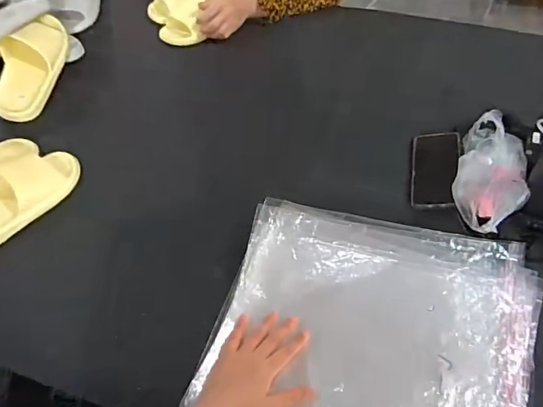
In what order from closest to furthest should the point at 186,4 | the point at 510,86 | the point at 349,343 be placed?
the point at 349,343, the point at 510,86, the point at 186,4

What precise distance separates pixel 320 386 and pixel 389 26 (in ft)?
2.586

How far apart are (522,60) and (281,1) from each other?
540mm

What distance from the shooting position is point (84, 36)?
108.2 centimetres

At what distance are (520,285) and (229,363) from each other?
15.84 inches

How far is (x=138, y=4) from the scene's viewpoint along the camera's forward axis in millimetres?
1145

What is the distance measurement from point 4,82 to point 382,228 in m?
0.824

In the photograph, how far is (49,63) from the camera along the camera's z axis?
0.953 metres

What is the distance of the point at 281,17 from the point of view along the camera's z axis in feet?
3.441

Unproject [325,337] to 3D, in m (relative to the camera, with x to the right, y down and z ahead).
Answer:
(0.074, 0.181, 0.551)

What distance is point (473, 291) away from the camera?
1.793 feet

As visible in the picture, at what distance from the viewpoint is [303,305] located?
1.896ft

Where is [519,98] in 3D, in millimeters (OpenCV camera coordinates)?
(494, -204, 839)

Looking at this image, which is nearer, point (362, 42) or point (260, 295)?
point (260, 295)

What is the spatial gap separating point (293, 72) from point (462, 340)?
76.8 centimetres

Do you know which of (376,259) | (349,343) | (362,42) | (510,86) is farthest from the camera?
(362,42)

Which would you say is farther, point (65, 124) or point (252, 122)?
point (252, 122)

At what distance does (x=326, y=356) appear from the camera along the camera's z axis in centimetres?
53.4

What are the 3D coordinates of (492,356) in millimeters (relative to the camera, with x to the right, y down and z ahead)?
(277, 191, 495)

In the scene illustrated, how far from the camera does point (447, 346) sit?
1.691ft

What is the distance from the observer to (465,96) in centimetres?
85.1

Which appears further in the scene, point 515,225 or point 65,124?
point 65,124

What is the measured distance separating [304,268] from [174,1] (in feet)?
2.574
